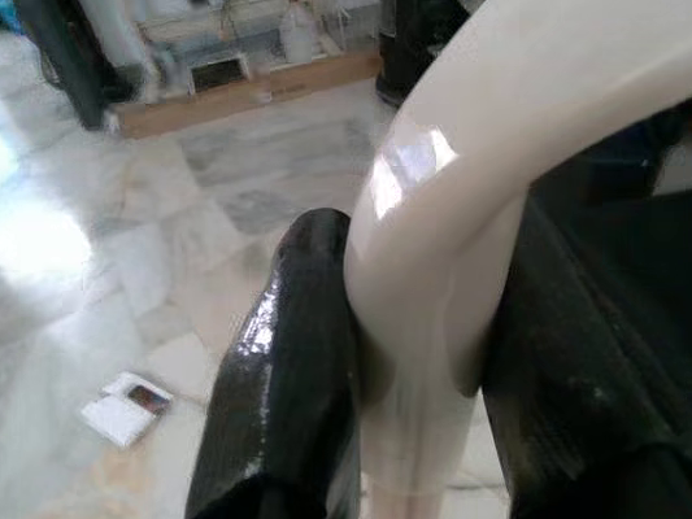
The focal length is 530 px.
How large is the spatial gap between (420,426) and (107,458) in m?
0.979

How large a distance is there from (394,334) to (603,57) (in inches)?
1.96

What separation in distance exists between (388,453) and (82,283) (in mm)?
1357

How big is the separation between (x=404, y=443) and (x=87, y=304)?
4.229 feet

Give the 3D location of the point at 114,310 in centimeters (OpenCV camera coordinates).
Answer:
(-52.0, 11.5, 119.4)

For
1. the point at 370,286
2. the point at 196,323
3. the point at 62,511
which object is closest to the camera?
the point at 370,286

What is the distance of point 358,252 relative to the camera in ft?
0.215

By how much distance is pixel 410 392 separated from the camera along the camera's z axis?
7.6 centimetres

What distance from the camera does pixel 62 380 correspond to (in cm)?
106.0

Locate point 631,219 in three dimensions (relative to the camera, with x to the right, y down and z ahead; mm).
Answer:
(461, -64, 837)

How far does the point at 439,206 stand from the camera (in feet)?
0.239

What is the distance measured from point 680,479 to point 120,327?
1.203m

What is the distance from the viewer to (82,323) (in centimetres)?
117.9

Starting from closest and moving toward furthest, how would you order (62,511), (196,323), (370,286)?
(370,286) < (62,511) < (196,323)

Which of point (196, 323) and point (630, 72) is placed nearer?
point (630, 72)

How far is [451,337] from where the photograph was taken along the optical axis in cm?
6.7

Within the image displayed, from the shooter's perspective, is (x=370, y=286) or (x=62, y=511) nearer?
(x=370, y=286)

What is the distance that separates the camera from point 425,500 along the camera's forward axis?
11.7 cm

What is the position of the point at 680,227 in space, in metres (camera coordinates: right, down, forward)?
(0.527, -0.050, 0.815)

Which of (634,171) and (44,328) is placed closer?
(634,171)

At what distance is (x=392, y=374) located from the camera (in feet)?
0.240

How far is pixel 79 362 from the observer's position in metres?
1.088
